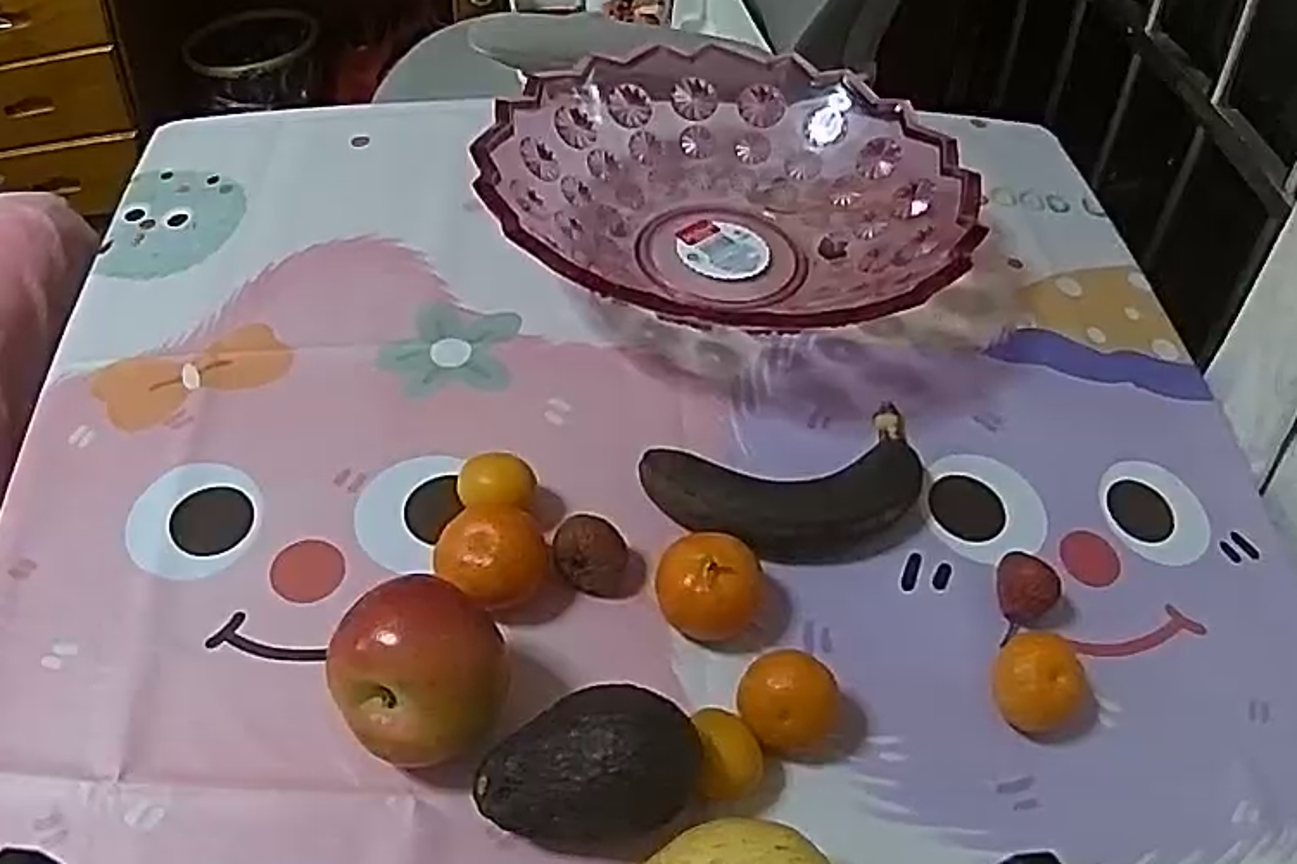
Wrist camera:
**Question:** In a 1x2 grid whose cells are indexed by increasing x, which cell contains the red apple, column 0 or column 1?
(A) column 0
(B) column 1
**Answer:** A

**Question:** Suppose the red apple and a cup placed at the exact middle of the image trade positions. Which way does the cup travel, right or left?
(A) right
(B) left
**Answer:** B

